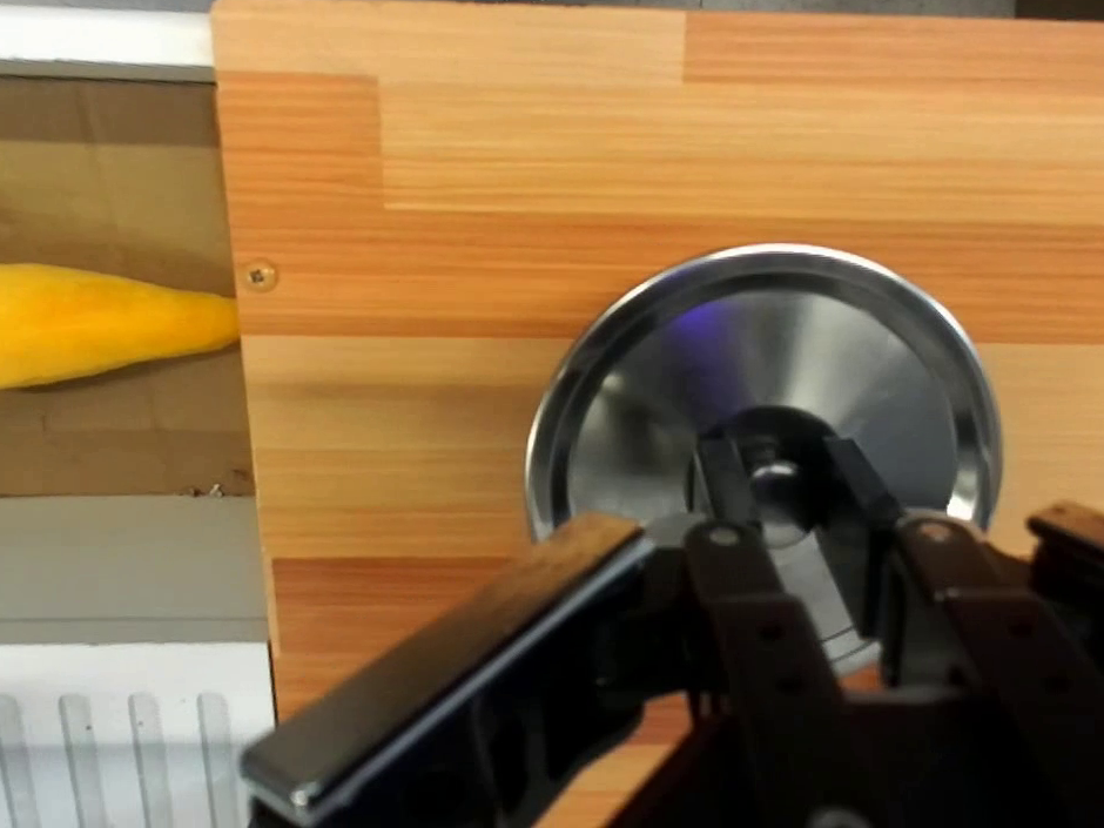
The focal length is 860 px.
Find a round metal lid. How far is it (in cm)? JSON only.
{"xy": [781, 330], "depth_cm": 17.4}
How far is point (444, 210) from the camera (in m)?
0.205
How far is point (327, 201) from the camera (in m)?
0.203
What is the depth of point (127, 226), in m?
0.287
